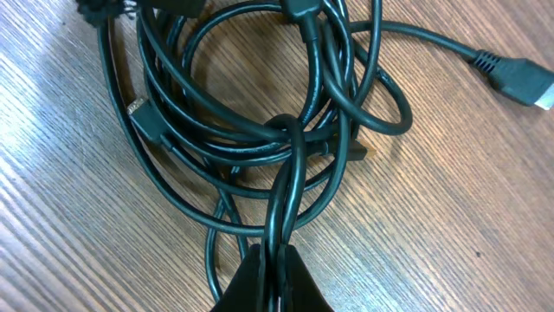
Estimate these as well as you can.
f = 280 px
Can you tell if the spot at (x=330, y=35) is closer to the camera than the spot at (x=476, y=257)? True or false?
true
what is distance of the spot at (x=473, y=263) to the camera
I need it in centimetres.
17.5 centimetres
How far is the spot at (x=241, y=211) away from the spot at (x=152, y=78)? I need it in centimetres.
8.5 centimetres
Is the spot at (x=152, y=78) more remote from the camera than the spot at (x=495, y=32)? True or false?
false
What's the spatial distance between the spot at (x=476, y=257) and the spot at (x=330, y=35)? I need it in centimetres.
16.3 centimetres
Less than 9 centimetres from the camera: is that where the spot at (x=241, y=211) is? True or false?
false
